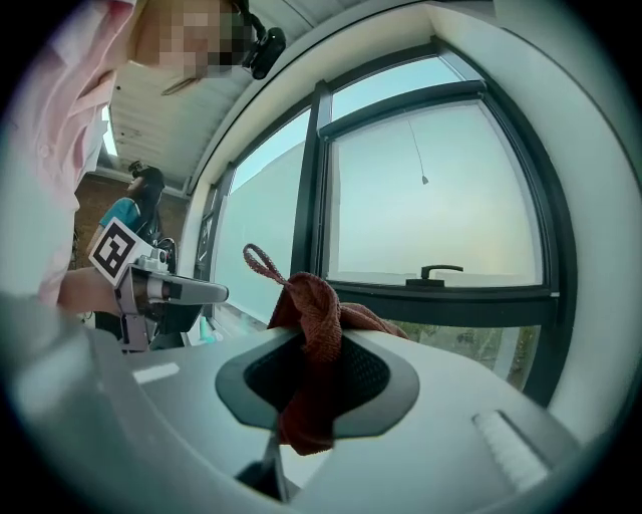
Input: Say which is more distant from the camera: the cloth @ <314, 325> or the spot at pixel <276, 181>.
Output: the spot at pixel <276, 181>
Input: How far back from the lens is the spot at pixel <327, 347>?
Output: 7.4 cm
Input: distance from the spot at pixel <190, 291> to the cloth @ <314, 325>?
Output: 18.4 cm
Input: distance from the spot at pixel <276, 181> to the spot at pixel <267, 116>?
Output: 88.2 cm
Input: Estimate the distance that separates the spot at pixel <327, 347> and the spot at pixel <257, 278>.
Output: 106.9 cm
Input: Estimate how far from the lens the spot at pixel <190, 291> is.
Output: 15.8 cm
Input: Distance from camera to the spot at pixel <257, 278>: does it exceed 200 cm?
Output: no
Input: Would you say the spot at pixel <267, 116> or the spot at pixel <203, 242> is farther from the camera?
Output: the spot at pixel <203, 242>
